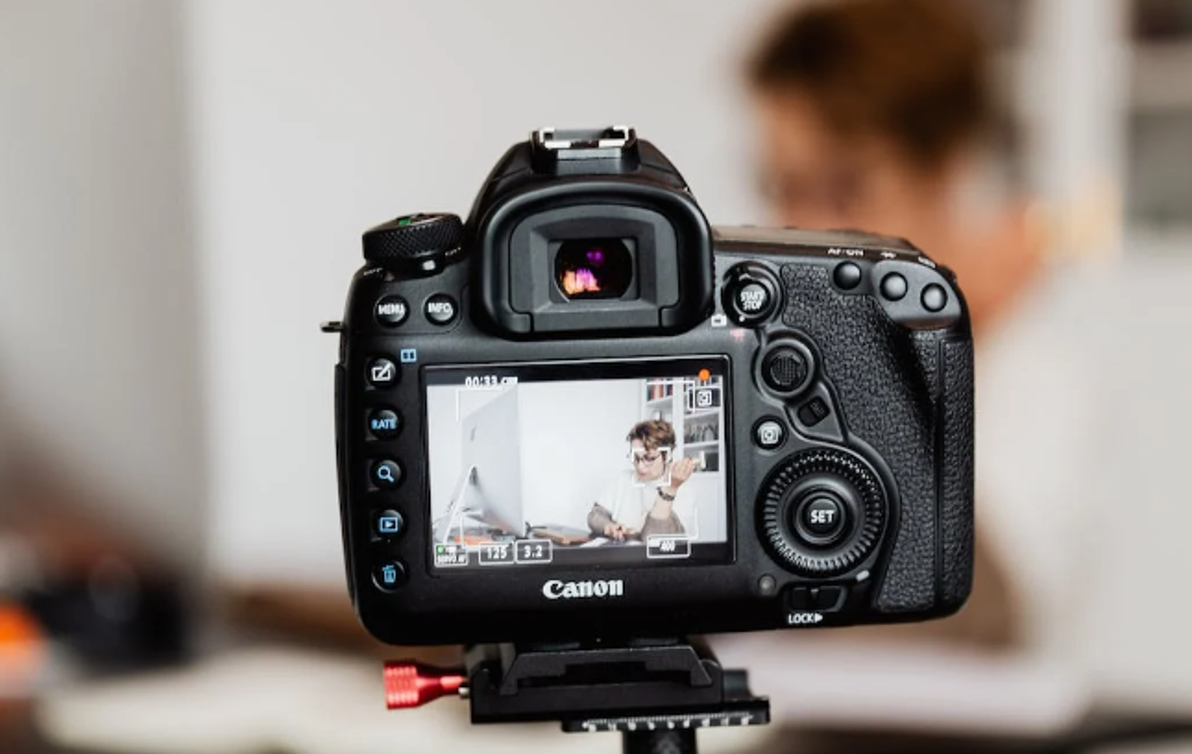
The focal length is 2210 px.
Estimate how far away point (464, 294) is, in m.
0.530
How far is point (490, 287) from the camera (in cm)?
52.5
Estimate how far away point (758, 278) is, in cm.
53.6
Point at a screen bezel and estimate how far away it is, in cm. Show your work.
Pixel: (594, 374)
Endpoints: (424, 440), (730, 459)
Span in pixels = sqrt((730 - 424)^2 + (459 - 440)^2) = 307 px
True span: about 7.3 cm
Distance = focal length * true span / span in pixels = 2210 * 7.3 / 307 = 52.6 cm
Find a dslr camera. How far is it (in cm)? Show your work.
Pixel: (644, 416)
Endpoints: (339, 394), (971, 438)
Span in pixels = sqrt((971 - 339)^2 + (438 - 394)^2) = 634 px
True span: about 15.2 cm
Distance = focal length * true span / span in pixels = 2210 * 15.2 / 634 = 53.0 cm
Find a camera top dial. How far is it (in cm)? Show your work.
Pixel: (416, 243)
Endpoints: (364, 250), (462, 237)
Span in pixels = sqrt((462 - 364)^2 + (250 - 237)^2) = 99 px
True span: about 2.4 cm
Distance = focal length * true span / span in pixels = 2210 * 2.4 / 99 = 53.6 cm
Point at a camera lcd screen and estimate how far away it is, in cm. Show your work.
Pixel: (579, 464)
Endpoints: (431, 472), (727, 457)
Span in pixels = sqrt((727 - 431)^2 + (472 - 457)^2) = 296 px
True span: about 7.1 cm
Distance = focal length * true span / span in pixels = 2210 * 7.1 / 296 = 53.0 cm
